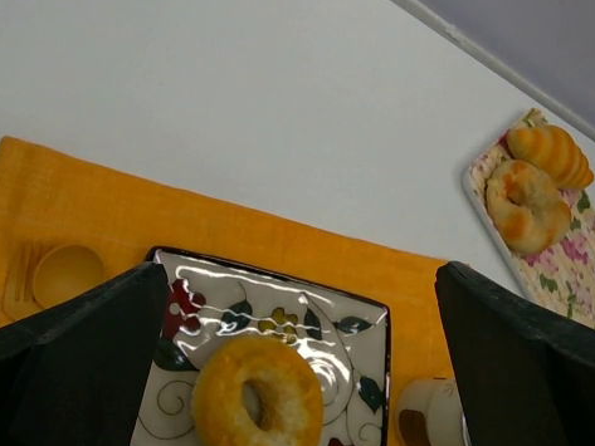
What is the Euclidean distance between the spot at pixel <227, 442> and the small cup @ <433, 422>? Roughly is fine. Write numbers in words.
Answer:
seventeen centimetres
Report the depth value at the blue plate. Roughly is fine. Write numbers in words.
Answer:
not in the image
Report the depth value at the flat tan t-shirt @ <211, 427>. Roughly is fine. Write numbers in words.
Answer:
not visible
Give the depth of the spot at pixel <434, 385> relative to the camera. Roughly is fine. Write numbers in words.
Answer:
forty centimetres
depth of the spot at pixel <45, 224>
Roughly is fine. Write numbers in words.
Answer:
thirty-one centimetres
Where along the depth axis is the plate @ <347, 329>, counting from the camera? Roughly is fine. Write numbers in words.
Answer:
forty centimetres
